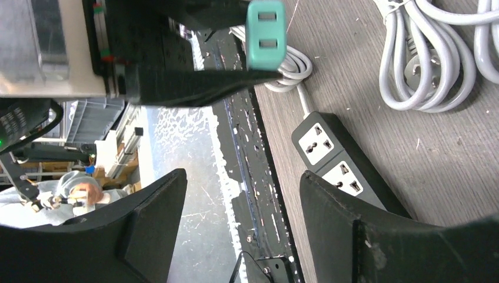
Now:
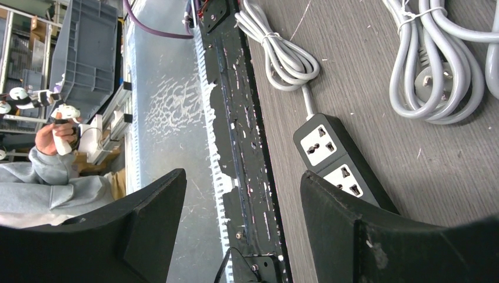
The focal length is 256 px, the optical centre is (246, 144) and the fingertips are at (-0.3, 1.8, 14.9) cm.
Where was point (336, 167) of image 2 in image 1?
[335, 165]
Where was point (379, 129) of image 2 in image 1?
[376, 122]
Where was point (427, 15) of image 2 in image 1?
[411, 3]
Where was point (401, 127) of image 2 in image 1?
[398, 118]
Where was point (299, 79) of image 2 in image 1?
[292, 79]
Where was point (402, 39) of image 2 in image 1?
[389, 29]
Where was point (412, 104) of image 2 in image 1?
[403, 94]
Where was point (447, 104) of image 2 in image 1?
[437, 91]
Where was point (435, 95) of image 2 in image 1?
[424, 83]
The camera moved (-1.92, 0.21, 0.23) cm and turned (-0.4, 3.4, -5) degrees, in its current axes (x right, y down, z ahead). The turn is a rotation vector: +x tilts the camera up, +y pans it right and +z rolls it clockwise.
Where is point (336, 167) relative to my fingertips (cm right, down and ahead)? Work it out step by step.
Match in image 1: (335, 165)
Lens distortion: small
Corrected for the turn = (335, 165) rotated by (0.4, -3.4, 5) degrees = (316, 170)
Shift in x = 316 − 336 = -20 px
Pixels from centre = 316 − 246 = 70 px
Depth = (focal length × move right − pixels from centre × move ahead) / shift = (256 × (-1.92) − 70 × 0.23) / (-20) = (-491.52 − 16.1) / (-20) = -507.62 / (-20) = 25.4 cm
Right of the camera = (x − centre x) × depth / focal length = (336 − 246) × 25.4 / 256 = 8.9 cm
Down from the camera = (y − centre y) × depth / focal length = (167 − 144) × 25.4 / 256 = 2.3 cm
From the fingertips = (right, down, depth) − fingertips = (8.9, 2.3, 25.4) − (-0.3, 1.8, 14.9) = (9.2, 0.5, 10.5) cm
Is that point where the fingertips would close? no
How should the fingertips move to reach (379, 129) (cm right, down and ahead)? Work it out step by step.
Match in image 1: (376, 122)
Lens distortion: small
Corrected for the turn = (376, 122) rotated by (0.4, -3.4, 5) degrees = (359, 131)
Shift in x = 359 − 379 = -20 px
Pixels from centre = 359 − 246 = 113 px
Depth = (focal length × move right − pixels from centre × move ahead) / shift = (256 × (-1.92) − 113 × 0.23) / (-20) = (-491.52 − 25.99) / (-20) = -517.51 / (-20) = 25.9 cm
Right of the camera ≈ 13.6 cm
Down from the camera ≈ -1.6 cm
From the fingertips = (right, down, depth) − fingertips = (13.6, -1.6, 25.9) − (-0.3, 1.8, 14.9) = (13.9, -3.4, 11.0) cm
Is that point where the fingertips would close? no
